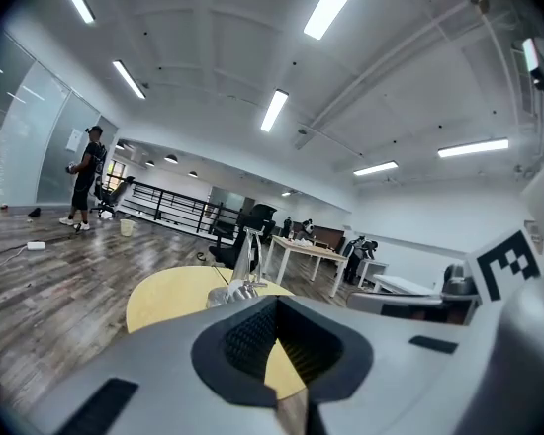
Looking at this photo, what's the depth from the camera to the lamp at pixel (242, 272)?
About 40 centimeters.

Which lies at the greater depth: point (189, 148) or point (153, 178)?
Point (153, 178).

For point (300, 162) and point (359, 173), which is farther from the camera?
Point (300, 162).

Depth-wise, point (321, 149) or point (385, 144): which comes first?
Point (385, 144).

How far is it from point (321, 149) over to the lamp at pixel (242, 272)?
About 443 centimeters.

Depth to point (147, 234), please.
About 257 centimeters.

